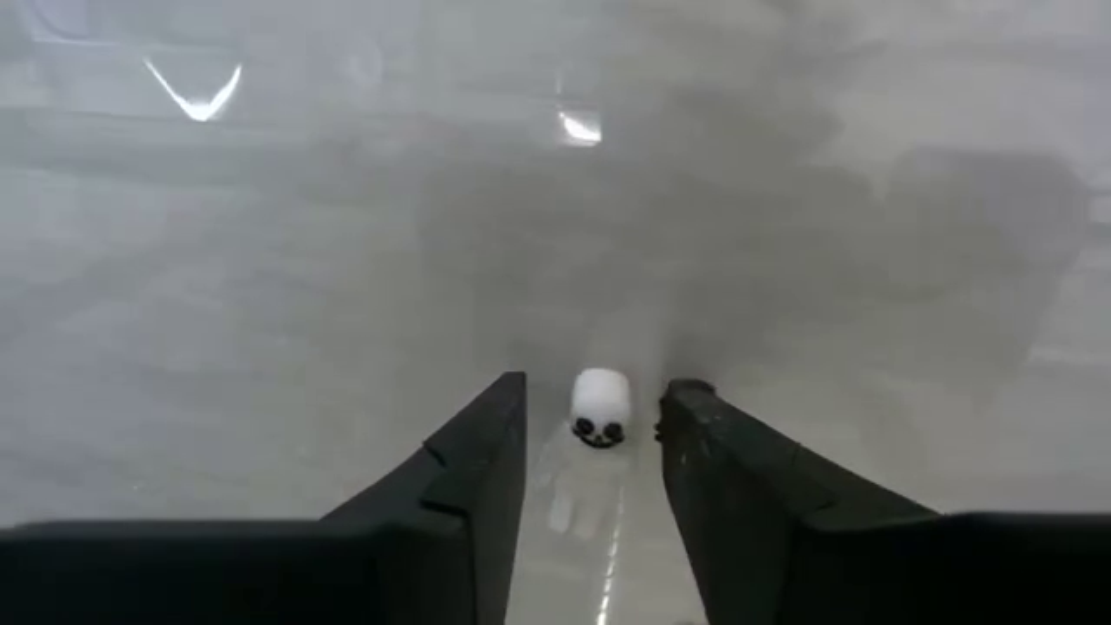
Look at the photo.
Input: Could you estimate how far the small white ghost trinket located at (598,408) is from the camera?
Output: 10.3 cm.
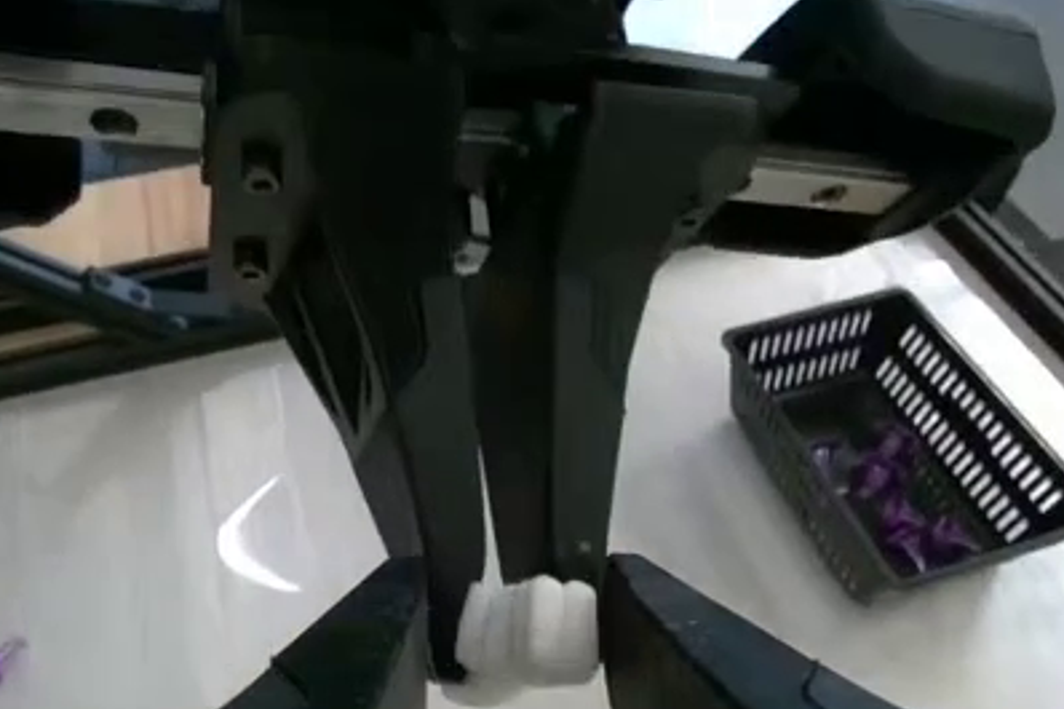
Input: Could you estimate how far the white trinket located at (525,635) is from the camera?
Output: 10.2 cm.
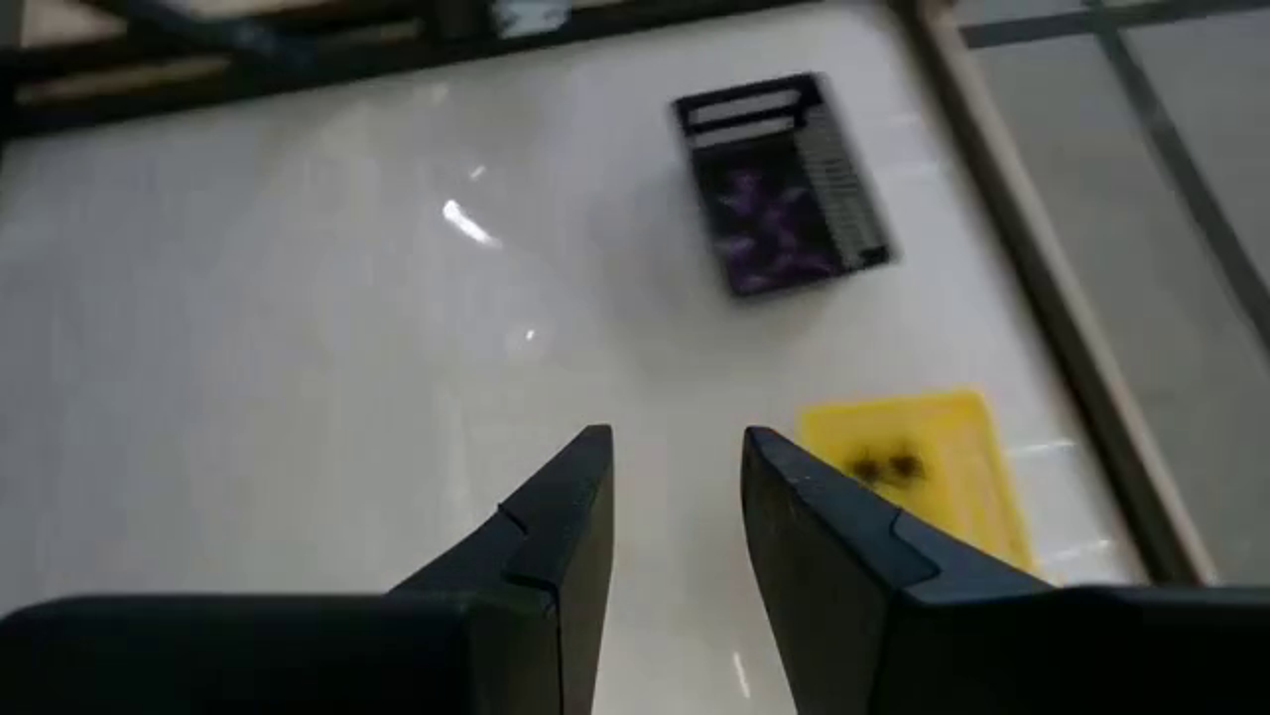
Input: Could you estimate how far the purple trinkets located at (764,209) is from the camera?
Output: 47.8 cm.
